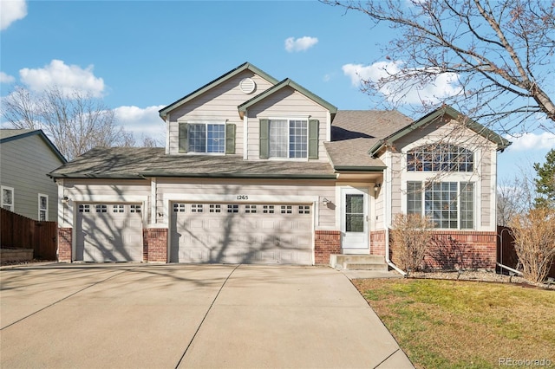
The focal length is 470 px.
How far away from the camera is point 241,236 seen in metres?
16.0

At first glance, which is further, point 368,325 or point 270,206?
point 270,206

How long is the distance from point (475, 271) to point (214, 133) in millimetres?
10059

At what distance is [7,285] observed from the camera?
36.3ft

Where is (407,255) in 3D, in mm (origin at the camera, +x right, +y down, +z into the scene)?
(3502, 1909, 12773)

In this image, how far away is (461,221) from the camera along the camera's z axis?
14.1 metres

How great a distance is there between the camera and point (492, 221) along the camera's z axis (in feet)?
45.9

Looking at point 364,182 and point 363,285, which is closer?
point 363,285

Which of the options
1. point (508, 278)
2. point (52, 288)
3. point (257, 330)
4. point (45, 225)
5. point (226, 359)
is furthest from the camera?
point (45, 225)

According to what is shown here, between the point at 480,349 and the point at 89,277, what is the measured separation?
30.4ft

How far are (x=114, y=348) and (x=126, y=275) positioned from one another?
5789mm

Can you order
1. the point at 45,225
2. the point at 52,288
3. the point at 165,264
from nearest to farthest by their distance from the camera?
the point at 52,288 → the point at 165,264 → the point at 45,225

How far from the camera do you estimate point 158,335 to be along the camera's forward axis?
7.35 meters

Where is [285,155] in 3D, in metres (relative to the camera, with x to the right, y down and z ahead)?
(0.30, -1.06, 17.20)

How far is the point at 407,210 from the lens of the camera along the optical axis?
14000 mm

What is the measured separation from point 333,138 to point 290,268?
582 cm

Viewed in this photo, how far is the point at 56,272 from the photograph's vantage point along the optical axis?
1291 centimetres

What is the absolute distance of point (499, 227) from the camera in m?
14.8

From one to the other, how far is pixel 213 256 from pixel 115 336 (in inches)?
341

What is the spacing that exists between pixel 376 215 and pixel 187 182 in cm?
636

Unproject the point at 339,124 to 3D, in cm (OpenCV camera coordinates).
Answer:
(261, -254, 1992)

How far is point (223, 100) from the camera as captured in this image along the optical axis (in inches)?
701

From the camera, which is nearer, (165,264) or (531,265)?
(531,265)
